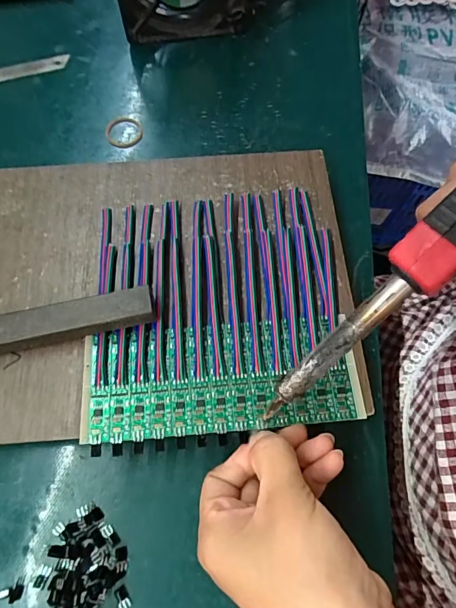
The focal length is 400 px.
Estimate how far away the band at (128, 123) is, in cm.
35.8
